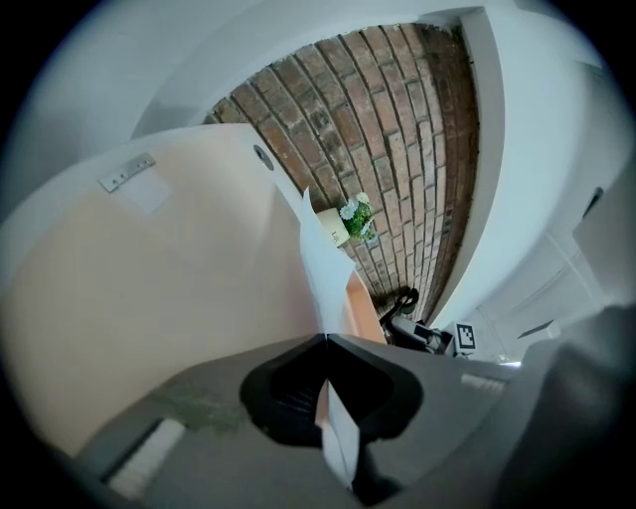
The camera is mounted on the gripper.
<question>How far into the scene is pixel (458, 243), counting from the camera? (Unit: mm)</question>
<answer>roughly 728 millimetres</answer>
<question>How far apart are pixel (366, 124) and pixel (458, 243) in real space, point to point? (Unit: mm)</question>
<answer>roughly 870 millimetres</answer>
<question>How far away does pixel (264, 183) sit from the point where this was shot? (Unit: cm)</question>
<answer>roughly 22.8 centimetres</answer>
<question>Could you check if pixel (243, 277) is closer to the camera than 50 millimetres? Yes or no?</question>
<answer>no</answer>
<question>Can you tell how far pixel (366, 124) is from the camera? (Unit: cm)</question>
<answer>roughly 31.3 centimetres</answer>
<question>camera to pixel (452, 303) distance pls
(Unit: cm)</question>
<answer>roughly 116.8 centimetres</answer>
